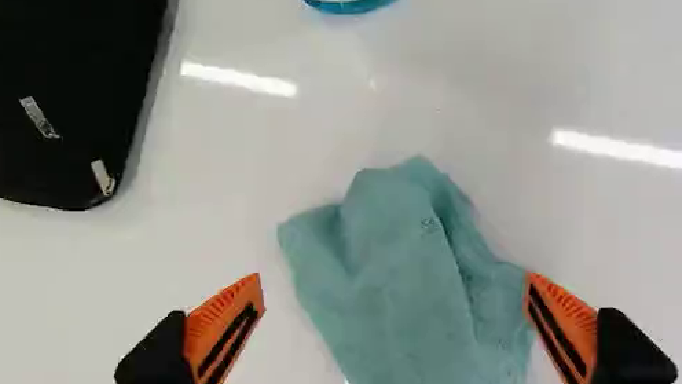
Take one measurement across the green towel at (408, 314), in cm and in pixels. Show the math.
True size ≈ 14.8 cm
Opposite edges: (337, 360), (496, 258)
Size in the image = √((496 − 337)² + (360 − 258)²) = 189 px
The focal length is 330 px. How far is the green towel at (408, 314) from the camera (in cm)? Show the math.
Depth = focal length × true size ÷ size in the image = 330 × 14.8 ÷ 189 = 25.8 cm
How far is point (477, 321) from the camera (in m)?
0.257
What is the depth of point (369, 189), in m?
0.245
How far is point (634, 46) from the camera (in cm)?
29.8
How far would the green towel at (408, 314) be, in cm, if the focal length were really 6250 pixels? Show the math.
Depth = focal length × true size ÷ size in the image = 6250 × 14.8 ÷ 189 = 489.4 cm
